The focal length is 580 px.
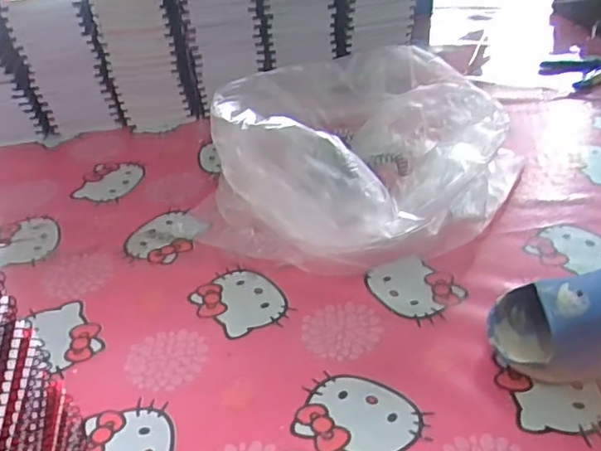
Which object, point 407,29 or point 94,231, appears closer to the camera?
point 94,231

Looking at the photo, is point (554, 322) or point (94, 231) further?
point (94, 231)

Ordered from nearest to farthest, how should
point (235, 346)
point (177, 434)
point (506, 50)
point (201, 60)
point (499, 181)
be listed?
point (177, 434) < point (235, 346) < point (499, 181) < point (201, 60) < point (506, 50)

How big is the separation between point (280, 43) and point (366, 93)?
15.5 centimetres

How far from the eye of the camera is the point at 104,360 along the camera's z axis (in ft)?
1.597

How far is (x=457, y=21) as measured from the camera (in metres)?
1.320

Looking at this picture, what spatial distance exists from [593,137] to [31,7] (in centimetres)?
71.3

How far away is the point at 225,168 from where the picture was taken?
0.604 metres

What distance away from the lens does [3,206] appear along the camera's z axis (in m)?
0.671

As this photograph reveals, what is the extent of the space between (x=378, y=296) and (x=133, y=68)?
1.497 ft

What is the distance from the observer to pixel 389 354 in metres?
0.473

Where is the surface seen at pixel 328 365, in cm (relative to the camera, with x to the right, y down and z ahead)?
(2.3, 11.2, 46.8)

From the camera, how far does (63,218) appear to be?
0.650 m

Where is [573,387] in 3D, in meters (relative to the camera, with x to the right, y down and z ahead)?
(0.202, 0.120, 0.430)

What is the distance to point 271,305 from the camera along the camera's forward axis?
1.719 feet

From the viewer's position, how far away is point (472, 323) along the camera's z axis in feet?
1.567

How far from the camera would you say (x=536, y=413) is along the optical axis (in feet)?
1.375

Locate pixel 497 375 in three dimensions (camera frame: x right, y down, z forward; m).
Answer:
(0.152, 0.116, 0.448)

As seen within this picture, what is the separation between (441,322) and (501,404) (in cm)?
8.6

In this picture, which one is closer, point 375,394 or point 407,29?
point 375,394

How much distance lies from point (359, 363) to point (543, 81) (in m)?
0.849

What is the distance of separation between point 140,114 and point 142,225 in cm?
23.0

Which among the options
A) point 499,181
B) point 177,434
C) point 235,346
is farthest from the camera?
point 499,181
